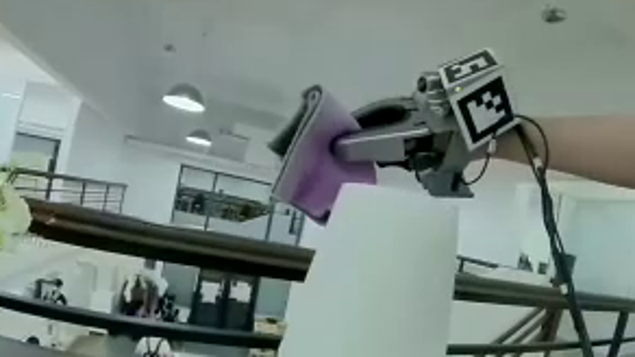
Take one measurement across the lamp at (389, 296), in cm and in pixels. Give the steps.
Physical size ≈ 12.5 cm
Endpoints: (306, 282), (452, 307)
Size in pixels = sqrt((452 - 306)^2 + (307 - 282)^2) = 148 px
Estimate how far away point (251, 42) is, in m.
3.855
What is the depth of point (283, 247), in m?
0.731
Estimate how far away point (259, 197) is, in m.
7.345
